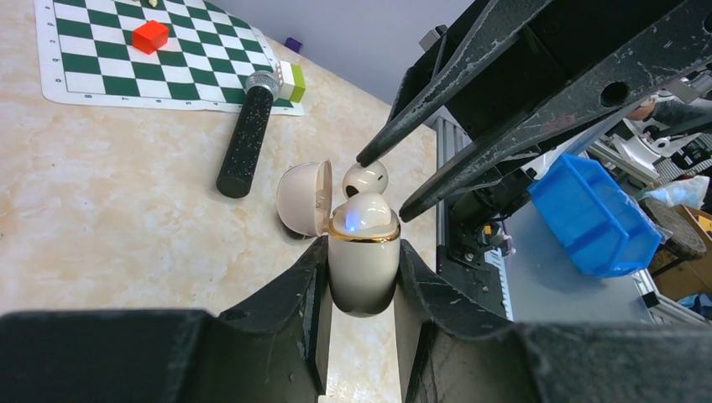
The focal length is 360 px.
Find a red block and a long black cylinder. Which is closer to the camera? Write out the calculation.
Red block: pixel (149, 38), depth ≈ 50.8 cm
Long black cylinder: pixel (233, 182), depth ≈ 41.5 cm
Compare the depths: 41.5 < 50.8
Answer: long black cylinder
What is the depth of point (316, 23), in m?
0.74
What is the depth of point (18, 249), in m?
0.30
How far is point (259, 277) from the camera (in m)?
0.39
